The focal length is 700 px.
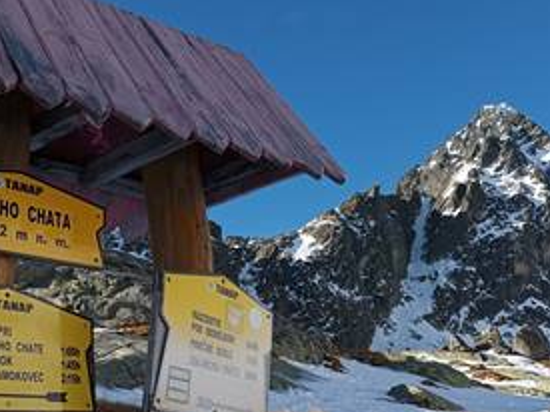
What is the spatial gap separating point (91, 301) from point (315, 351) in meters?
10.2

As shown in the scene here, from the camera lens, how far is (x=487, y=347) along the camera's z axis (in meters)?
73.0

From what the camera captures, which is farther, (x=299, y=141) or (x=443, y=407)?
(x=443, y=407)

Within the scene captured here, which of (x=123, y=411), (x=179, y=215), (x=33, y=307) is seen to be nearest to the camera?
(x=33, y=307)

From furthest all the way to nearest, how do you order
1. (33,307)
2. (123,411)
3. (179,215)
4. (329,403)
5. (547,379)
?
(547,379)
(329,403)
(123,411)
(179,215)
(33,307)

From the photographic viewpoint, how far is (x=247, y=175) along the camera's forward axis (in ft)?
16.8

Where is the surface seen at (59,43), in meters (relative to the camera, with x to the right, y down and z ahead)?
(-1.17, -0.88, 4.19)

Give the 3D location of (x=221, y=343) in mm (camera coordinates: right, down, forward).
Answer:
(-324, 840, 4274)

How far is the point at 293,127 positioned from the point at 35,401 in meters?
2.46

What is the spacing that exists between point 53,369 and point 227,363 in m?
0.99

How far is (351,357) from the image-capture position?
36874mm

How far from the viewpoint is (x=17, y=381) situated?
3756 millimetres

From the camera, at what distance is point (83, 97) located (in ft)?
12.7

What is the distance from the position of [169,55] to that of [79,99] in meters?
1.19

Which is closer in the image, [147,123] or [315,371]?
[147,123]

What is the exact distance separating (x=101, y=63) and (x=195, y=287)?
1374 mm

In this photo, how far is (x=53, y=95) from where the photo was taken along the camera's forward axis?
3750mm

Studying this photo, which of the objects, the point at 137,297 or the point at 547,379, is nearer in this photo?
the point at 137,297

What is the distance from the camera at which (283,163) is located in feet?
14.9

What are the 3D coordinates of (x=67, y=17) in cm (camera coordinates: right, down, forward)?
(-122, -111, 453)

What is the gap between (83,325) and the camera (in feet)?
13.5

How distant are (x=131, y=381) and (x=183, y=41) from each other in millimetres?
14816

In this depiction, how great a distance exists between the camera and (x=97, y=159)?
527 cm
